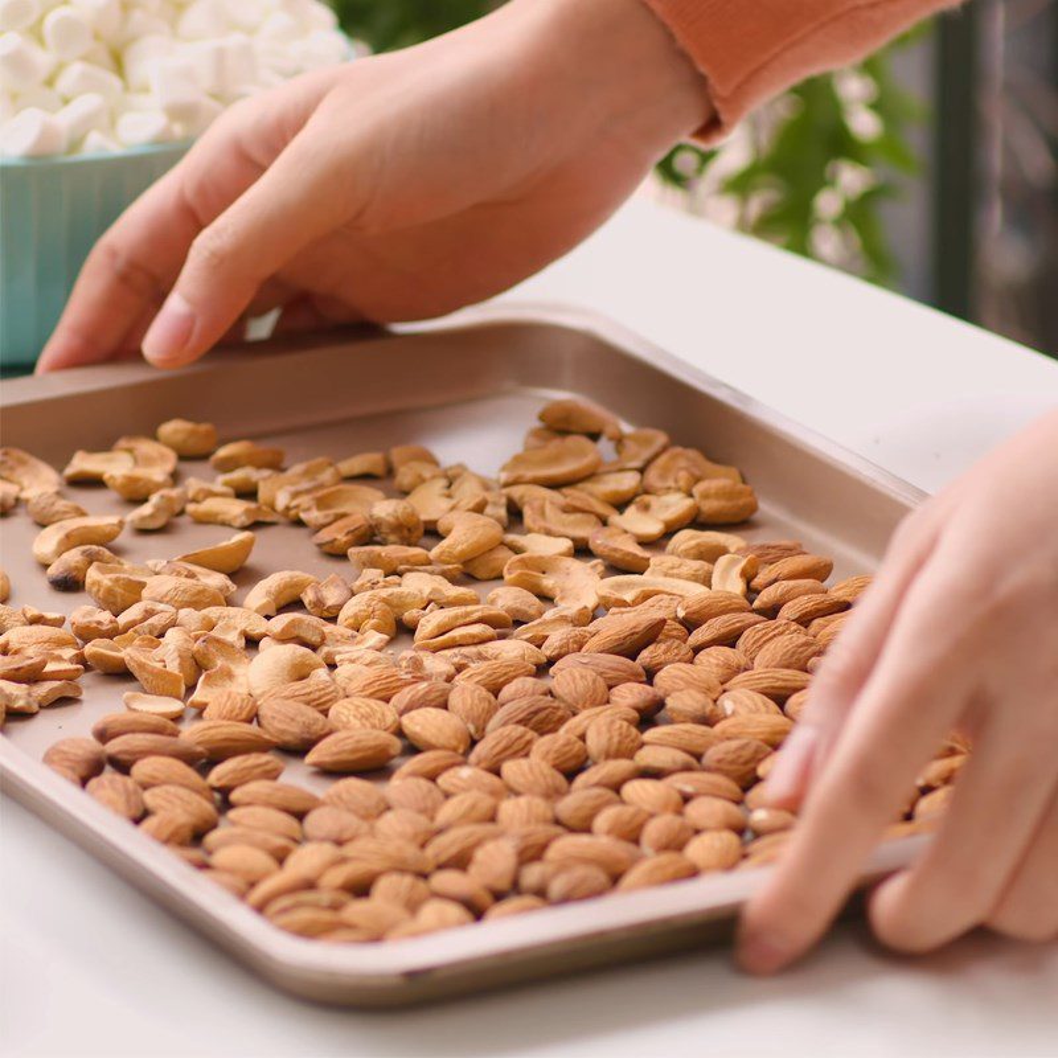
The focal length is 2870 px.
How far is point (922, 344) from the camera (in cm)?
83.4
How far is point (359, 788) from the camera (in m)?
0.57
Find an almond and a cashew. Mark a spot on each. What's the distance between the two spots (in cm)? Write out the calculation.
Almond: pixel (353, 751), depth ≈ 58.4 cm
Cashew: pixel (643, 589), depth ≈ 67.2 cm
Difference in the image plane ≈ 7.0 cm
Depth difference = 67.2 − 58.4 = 8.8 cm
Distance = √(difference in the image plane² + depth difference²) = √(7.0² + 8.8²) = 11.2 cm
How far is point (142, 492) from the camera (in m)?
0.74
